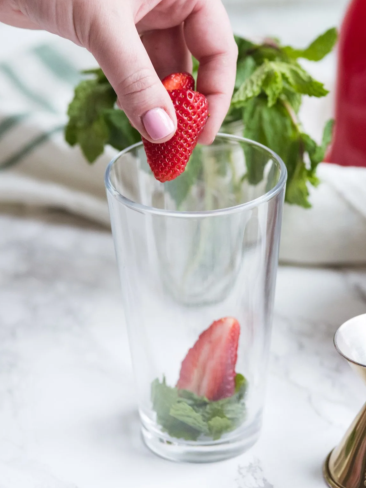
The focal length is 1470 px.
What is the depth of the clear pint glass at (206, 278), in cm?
67.8
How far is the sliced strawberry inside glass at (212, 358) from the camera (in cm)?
67.7
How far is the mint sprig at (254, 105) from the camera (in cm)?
77.1
